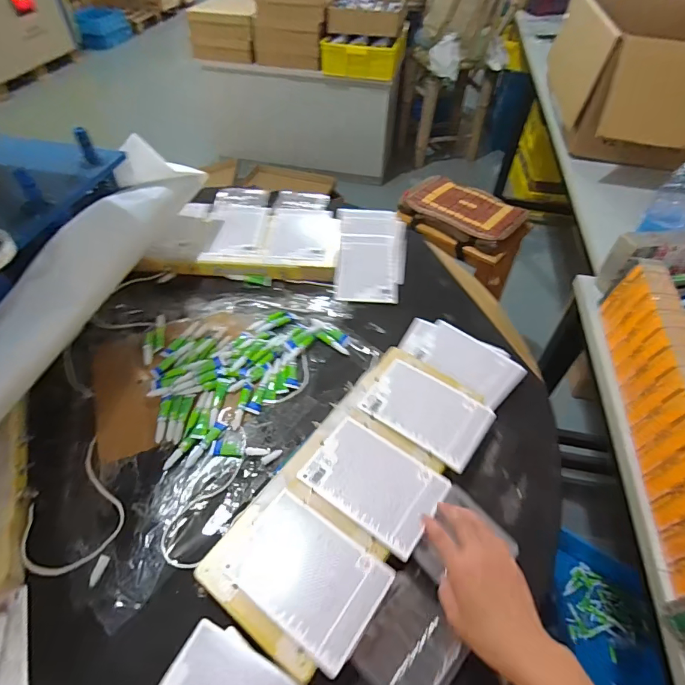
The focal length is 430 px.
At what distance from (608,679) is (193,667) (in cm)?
114.7

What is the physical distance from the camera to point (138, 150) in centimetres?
71.1

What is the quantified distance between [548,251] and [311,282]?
1884 millimetres

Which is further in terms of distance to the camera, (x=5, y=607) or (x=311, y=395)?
(x=311, y=395)

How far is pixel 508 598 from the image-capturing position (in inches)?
15.07

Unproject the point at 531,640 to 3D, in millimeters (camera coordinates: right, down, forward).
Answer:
(158, 249, 362)

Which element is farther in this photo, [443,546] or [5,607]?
[5,607]

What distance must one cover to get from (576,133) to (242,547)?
133.0 cm

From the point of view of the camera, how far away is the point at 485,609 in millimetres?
378

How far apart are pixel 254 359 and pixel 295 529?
0.929ft

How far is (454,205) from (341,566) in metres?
1.135

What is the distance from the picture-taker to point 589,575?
121.1 centimetres

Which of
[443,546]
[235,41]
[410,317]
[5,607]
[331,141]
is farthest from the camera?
[331,141]

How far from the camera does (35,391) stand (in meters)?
0.661

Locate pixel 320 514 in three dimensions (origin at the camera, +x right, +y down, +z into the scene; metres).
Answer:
(-0.027, 0.213, 0.534)

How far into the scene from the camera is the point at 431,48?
7.692ft

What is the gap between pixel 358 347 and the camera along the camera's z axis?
0.749 m

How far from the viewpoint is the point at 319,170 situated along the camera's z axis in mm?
2588

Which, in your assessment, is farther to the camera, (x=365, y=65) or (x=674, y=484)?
(x=365, y=65)

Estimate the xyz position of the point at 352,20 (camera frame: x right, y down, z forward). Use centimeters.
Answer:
(4.7, -156.2, 209.0)

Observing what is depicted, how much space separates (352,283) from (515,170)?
6.693ft

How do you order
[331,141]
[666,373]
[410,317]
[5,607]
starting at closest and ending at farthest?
1. [5,607]
2. [666,373]
3. [410,317]
4. [331,141]

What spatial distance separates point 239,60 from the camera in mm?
2208
